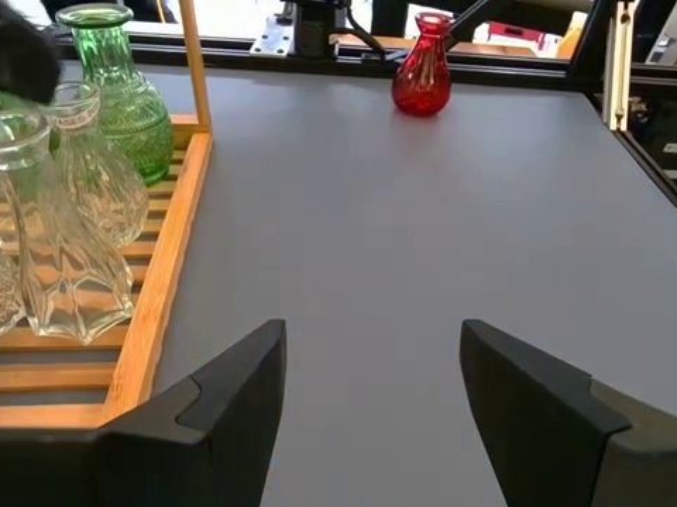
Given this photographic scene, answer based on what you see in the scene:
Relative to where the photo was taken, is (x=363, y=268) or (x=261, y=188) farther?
(x=261, y=188)

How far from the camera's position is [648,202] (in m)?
0.432

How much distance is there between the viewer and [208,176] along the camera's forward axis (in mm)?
416

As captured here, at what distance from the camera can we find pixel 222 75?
1.935ft

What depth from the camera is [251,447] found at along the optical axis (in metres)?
0.076

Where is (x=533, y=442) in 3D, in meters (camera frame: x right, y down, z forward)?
(0.032, 0.031, 0.075)

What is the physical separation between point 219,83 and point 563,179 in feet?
1.359

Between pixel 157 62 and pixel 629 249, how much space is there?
592 millimetres

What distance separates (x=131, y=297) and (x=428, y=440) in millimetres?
205

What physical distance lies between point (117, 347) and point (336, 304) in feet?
0.459

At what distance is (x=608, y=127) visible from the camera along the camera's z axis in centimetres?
54.6

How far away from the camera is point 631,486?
54 mm

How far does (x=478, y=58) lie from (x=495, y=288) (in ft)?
1.442

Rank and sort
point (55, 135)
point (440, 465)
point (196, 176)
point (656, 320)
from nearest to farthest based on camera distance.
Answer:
point (440, 465)
point (55, 135)
point (656, 320)
point (196, 176)

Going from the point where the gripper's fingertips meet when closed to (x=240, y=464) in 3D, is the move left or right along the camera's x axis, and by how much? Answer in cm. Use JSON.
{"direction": "left", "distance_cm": 2.3}

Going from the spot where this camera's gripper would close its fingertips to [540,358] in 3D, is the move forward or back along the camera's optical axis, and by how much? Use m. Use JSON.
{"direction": "back", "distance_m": 0.026}

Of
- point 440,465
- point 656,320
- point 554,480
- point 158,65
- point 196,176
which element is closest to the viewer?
point 554,480

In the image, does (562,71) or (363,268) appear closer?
(363,268)

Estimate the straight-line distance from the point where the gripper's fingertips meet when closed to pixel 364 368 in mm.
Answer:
175

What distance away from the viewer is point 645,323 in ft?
1.048

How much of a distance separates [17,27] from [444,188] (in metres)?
0.363

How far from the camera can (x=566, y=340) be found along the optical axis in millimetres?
303

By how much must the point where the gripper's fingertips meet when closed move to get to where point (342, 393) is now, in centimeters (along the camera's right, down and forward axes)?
(-0.6, 6.1, 15.4)

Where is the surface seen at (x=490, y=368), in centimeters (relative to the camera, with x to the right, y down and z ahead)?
(3.0, 2.3, 9.0)

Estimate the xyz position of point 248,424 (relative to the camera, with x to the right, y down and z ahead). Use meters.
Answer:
(-0.015, 0.028, 0.073)

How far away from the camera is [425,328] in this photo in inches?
11.95

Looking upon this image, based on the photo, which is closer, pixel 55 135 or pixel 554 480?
pixel 554 480
